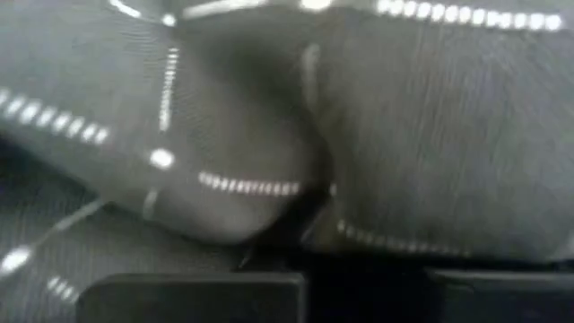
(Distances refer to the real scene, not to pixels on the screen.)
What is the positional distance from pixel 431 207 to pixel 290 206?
0.032 m

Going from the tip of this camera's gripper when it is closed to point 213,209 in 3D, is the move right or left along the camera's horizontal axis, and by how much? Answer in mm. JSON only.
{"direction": "left", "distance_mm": 29}

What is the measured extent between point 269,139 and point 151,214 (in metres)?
0.035

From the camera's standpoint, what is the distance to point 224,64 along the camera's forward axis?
73 millimetres

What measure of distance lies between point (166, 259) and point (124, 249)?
12 mm

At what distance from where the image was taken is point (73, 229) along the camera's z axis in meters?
0.078

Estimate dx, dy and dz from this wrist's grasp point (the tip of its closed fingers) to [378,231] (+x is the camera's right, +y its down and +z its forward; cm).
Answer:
(1.0, -0.3, -4.2)

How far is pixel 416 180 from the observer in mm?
61

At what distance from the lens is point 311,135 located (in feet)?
0.231

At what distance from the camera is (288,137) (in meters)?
0.072

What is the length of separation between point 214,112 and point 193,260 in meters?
0.038

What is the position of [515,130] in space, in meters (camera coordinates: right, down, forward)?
(0.045, -0.006, 0.057)

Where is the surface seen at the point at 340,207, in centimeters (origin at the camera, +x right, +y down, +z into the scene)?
(1.2, 1.1, 7.0)

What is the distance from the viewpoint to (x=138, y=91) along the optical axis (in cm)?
7.1

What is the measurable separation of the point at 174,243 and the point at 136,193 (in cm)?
1.7

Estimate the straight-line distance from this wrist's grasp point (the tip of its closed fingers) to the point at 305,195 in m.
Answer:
0.039

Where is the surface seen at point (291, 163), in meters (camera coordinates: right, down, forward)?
(0.000, 0.000, 0.071)

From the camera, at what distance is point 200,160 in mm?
71

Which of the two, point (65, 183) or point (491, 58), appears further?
point (65, 183)

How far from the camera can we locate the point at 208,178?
71 mm

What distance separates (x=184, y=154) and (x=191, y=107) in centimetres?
1.2

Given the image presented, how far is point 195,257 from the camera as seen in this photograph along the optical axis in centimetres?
7.5
